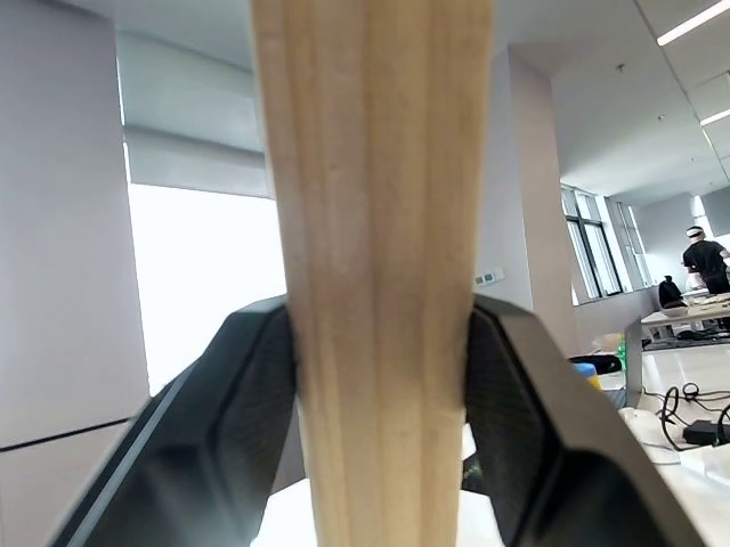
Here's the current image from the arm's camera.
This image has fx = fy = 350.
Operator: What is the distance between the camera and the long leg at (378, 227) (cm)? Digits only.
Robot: 7.0
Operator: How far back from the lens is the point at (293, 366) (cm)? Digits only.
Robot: 8.3
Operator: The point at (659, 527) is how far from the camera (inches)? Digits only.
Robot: 1.7
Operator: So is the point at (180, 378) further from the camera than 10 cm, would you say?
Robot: No.
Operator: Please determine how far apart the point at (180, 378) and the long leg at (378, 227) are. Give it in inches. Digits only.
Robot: 1.8
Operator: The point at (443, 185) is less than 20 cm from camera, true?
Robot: Yes.
